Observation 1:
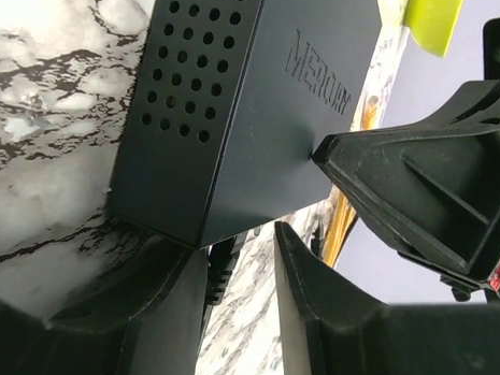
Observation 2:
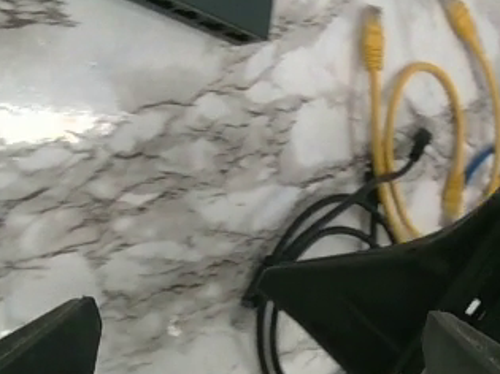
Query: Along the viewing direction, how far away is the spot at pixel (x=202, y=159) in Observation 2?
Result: 13.0 in
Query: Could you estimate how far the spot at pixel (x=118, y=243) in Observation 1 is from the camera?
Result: 4.3 in
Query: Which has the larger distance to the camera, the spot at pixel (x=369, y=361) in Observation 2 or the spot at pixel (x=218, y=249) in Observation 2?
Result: the spot at pixel (x=218, y=249) in Observation 2
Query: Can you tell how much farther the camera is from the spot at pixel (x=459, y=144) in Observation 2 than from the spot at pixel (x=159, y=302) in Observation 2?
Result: 7.3 in
